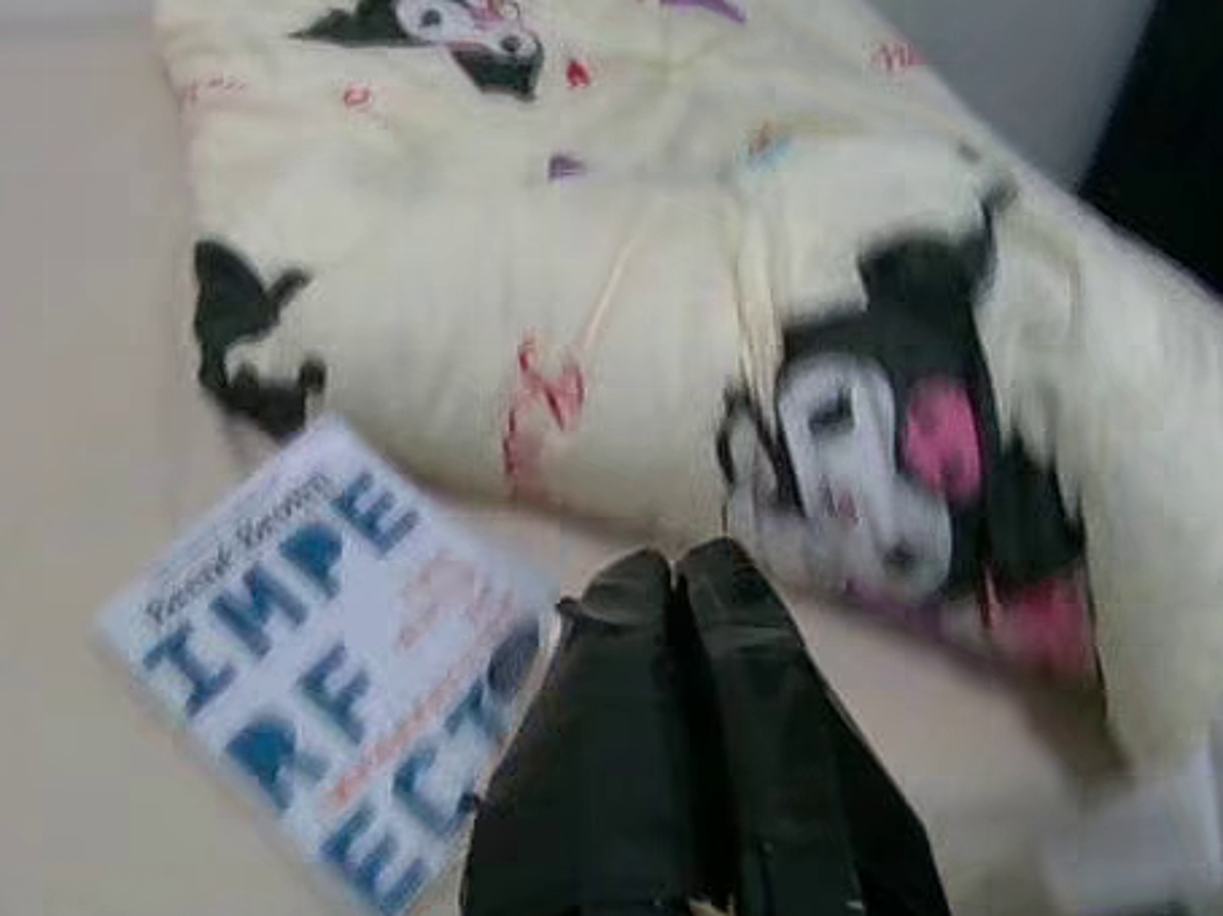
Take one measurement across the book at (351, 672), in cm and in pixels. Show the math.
True size ≈ 14.4 cm
Edges: (232, 783), (488, 547)
Apparent size = √((488 − 232)² + (783 − 547)²) = 348 px
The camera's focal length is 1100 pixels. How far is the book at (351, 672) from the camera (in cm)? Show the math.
Distance = focal length × true size / apparent size = 1100 × 14.4 / 348 = 45.5 cm
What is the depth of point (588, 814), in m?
0.069
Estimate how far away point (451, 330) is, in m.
0.521
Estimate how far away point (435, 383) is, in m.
0.523
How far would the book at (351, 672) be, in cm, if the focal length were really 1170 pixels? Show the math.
Distance = focal length × true size / apparent size = 1170 × 14.4 / 348 = 48.4 cm
